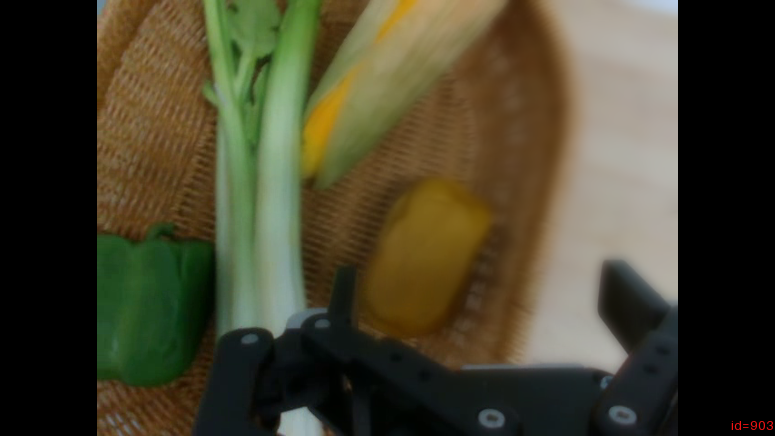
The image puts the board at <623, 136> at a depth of 0.356 m.
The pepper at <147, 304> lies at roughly 0.271 m from the camera.
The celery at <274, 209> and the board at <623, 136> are 0.225 m apart.
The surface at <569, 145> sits 0.277 m from the camera.
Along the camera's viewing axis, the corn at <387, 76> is 0.282 m out.
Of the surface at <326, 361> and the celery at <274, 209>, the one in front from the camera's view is the surface at <326, 361>.
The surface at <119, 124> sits 0.337 m from the camera.
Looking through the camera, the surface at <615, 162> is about 0.353 m away.
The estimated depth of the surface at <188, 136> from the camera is 0.357 m.
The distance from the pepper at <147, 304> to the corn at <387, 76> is 0.165 m.
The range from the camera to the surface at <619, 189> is 0.349 m.
